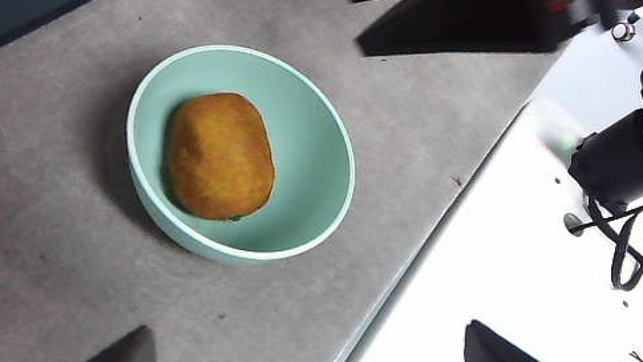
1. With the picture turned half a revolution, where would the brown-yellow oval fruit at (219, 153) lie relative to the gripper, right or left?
right
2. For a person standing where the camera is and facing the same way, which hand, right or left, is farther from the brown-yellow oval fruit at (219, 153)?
right
